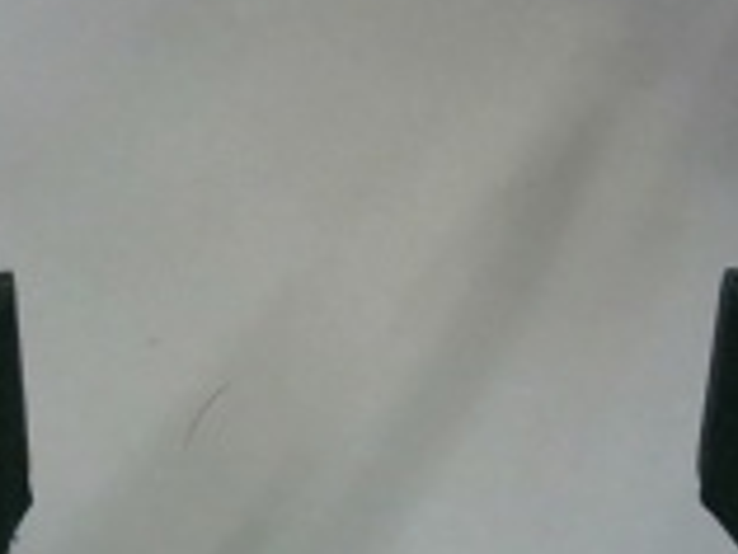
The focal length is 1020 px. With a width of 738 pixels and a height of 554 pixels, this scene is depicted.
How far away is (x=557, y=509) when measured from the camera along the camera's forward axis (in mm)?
190

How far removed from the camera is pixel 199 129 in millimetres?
220

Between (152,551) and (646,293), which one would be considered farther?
(646,293)

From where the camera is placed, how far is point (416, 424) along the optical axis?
19.2cm

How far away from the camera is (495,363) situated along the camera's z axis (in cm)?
20.5

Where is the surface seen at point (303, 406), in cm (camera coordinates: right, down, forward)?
(-1.2, 2.4, 18.8)

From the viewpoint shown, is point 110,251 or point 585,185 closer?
point 110,251

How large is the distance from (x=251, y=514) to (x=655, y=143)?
0.144 metres

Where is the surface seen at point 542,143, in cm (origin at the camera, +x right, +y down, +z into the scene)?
(4.1, -3.2, 24.6)

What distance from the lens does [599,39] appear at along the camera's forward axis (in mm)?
276

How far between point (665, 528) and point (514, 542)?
0.100ft

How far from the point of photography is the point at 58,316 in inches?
7.26

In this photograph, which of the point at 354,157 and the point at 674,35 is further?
the point at 674,35

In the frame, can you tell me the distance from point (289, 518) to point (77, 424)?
40 millimetres

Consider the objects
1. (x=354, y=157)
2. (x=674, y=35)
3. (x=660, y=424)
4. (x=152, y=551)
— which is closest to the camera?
(x=152, y=551)

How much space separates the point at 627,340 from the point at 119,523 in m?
0.111

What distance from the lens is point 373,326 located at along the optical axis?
202 mm

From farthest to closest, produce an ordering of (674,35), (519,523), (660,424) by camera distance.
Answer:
(674,35) → (660,424) → (519,523)

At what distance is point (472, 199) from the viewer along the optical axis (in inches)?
9.06

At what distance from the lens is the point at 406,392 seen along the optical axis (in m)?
0.196

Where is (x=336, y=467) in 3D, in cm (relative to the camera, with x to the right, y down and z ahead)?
(-0.6, 3.4, 18.2)

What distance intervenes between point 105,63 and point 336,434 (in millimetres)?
101
